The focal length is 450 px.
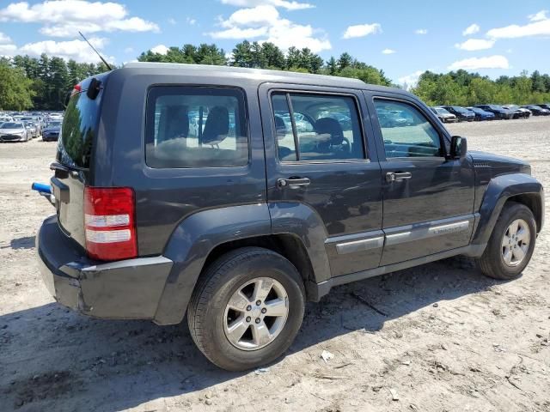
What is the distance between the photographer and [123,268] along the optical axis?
8.52 ft

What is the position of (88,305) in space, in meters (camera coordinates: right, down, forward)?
(-1.07, 0.57, 2.60)

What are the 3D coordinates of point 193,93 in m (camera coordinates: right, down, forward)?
(-0.51, -0.71, 2.87)

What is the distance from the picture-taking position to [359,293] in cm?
442

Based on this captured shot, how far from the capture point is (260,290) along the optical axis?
306 cm

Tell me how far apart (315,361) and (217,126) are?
70.5 inches

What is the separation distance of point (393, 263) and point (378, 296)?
653mm

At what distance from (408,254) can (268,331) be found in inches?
58.9

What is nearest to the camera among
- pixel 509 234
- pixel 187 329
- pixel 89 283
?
pixel 89 283

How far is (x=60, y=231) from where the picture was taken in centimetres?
328

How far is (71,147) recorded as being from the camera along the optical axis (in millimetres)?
3031

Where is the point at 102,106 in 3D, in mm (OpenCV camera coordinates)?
(-1004, -578, 2645)

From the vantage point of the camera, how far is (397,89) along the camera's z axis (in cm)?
398

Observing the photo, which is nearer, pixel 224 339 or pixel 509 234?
pixel 224 339

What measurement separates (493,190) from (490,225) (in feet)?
1.12

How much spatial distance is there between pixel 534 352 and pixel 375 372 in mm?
1252

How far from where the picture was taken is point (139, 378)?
3053mm

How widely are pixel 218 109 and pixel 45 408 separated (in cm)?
212

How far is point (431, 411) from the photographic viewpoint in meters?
2.71

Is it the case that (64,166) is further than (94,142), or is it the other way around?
(64,166)

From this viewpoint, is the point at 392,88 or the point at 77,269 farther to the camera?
the point at 392,88

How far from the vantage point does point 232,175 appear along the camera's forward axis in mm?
2889

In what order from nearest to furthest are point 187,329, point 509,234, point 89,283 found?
point 89,283 < point 187,329 < point 509,234
